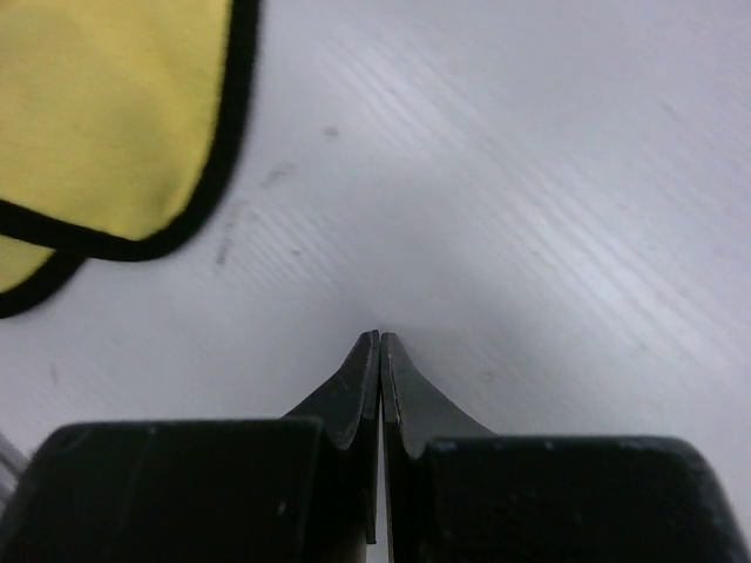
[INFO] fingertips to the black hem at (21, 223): 11.5 centimeters
